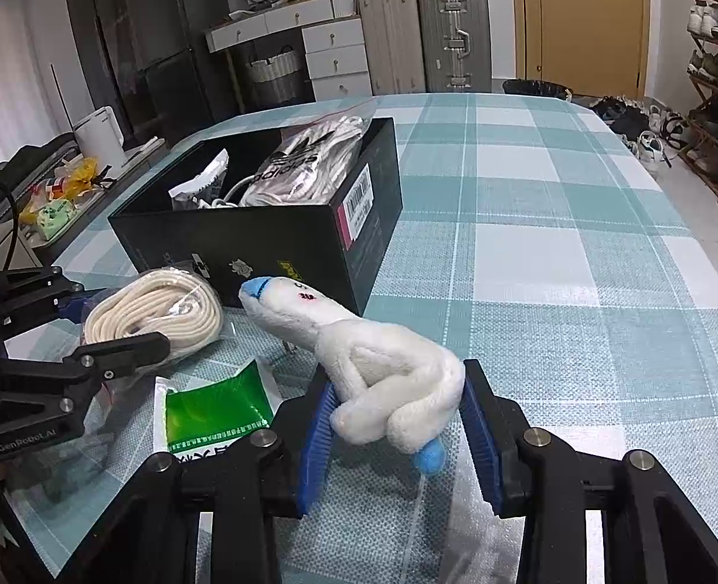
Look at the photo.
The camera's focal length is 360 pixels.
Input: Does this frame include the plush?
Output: yes
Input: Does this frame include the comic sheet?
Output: no
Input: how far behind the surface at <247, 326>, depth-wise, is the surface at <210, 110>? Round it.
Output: 177 centimeters more distance.
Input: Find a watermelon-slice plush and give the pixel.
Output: No watermelon-slice plush in view, so I can't say.
